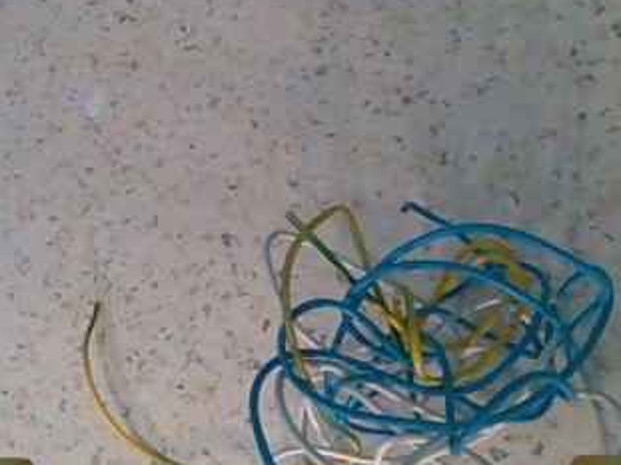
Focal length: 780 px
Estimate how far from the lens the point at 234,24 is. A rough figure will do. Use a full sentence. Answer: The distance from the camera to the point at 234,24 comes out to 25 cm.
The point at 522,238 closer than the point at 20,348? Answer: yes
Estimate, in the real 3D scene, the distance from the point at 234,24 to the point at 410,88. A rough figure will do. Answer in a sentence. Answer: A string stretched from the point at 234,24 to the point at 410,88 would measure 6 cm.
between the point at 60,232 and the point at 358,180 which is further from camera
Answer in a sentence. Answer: Seen from the camera, of the point at 60,232 and the point at 358,180 the further one is the point at 60,232.
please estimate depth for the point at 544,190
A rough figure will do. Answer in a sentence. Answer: Measured from the camera, the point at 544,190 is 20 cm away.
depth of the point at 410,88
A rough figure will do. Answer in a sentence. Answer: In this image, the depth of the point at 410,88 is roughly 22 cm.
